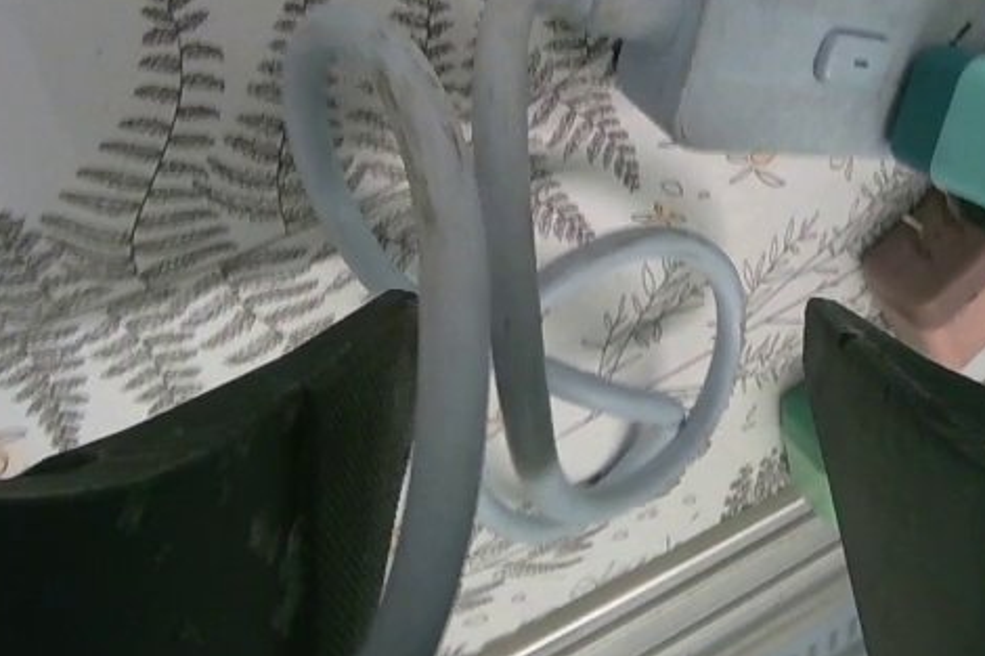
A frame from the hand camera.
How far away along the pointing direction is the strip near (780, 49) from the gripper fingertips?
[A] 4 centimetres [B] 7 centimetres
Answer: [A] 4 centimetres
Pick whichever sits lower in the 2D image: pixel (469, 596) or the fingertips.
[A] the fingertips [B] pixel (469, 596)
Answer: [B] pixel (469, 596)
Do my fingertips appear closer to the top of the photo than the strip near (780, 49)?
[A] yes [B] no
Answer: [B] no
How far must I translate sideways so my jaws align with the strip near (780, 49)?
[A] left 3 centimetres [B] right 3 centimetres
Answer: [B] right 3 centimetres
